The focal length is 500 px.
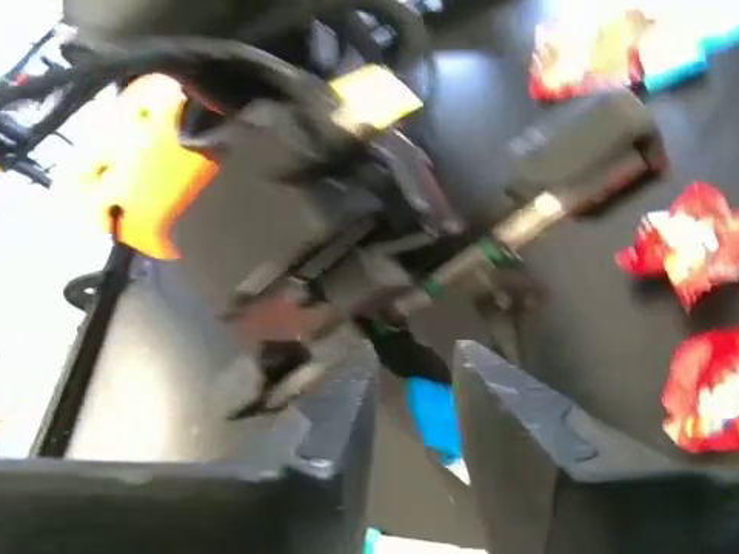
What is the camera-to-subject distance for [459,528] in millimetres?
253

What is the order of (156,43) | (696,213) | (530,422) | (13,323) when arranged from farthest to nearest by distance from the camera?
(13,323), (696,213), (156,43), (530,422)

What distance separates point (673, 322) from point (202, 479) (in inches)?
10.58

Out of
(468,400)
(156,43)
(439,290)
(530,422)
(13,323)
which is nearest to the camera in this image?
(530,422)

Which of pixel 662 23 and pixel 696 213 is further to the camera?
pixel 662 23

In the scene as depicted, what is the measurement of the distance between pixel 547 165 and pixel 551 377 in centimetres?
15.8

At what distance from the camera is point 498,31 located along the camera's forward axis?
1.497 ft

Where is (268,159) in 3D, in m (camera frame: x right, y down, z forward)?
(-0.028, -0.032, 0.135)

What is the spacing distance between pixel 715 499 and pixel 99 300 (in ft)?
2.220

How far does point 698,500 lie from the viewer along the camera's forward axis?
0.120ft

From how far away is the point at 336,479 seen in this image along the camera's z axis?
0.066 meters

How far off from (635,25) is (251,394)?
359mm

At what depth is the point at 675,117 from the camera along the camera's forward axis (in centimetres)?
30.9

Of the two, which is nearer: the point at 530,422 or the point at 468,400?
the point at 530,422

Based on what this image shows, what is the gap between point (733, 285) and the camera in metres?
0.243

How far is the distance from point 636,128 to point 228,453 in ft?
1.123

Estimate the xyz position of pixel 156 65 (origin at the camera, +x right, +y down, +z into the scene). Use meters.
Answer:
(-0.067, -0.066, 0.153)

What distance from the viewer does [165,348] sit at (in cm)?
49.1

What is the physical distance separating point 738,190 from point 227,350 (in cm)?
37.7

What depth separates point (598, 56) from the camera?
356 millimetres

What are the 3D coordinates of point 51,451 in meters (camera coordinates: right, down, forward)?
(-0.332, 0.182, 0.503)

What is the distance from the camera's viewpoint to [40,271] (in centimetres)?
342.7

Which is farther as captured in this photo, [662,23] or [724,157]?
[662,23]
